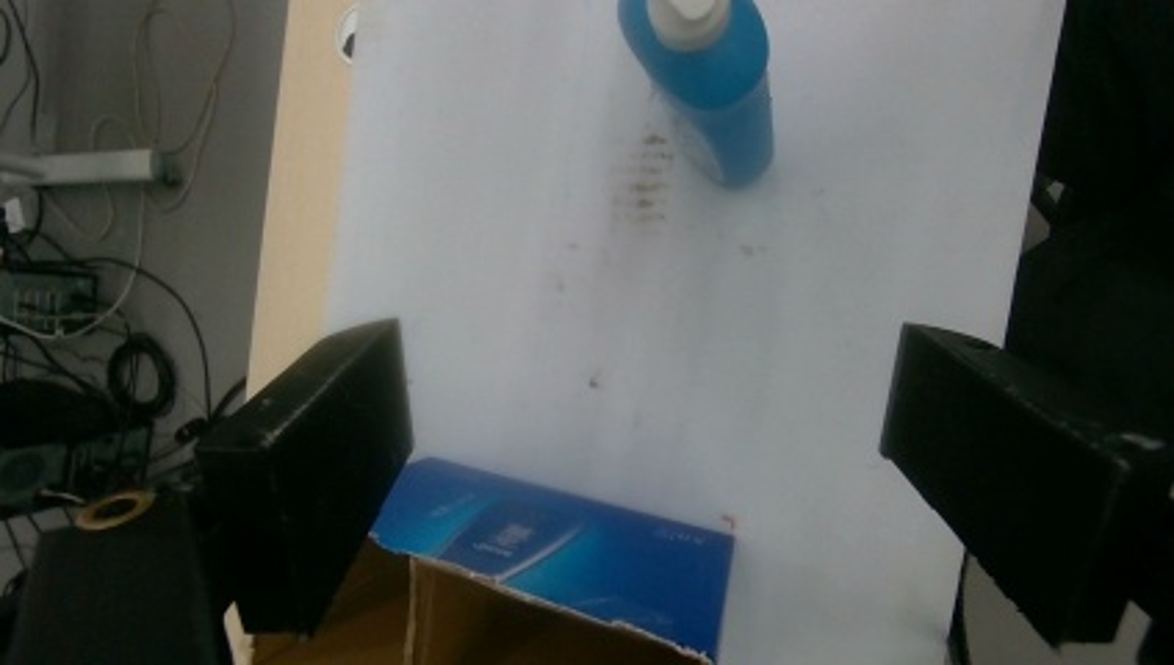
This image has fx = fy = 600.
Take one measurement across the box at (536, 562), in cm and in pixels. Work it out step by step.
Physical size ~ 18.8 cm
Opposite edges: (408, 562), (729, 562)
Size in pixels = 729 - 408 = 321 px
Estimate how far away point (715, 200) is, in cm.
41.9
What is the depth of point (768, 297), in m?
0.410
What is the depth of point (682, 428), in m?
0.427
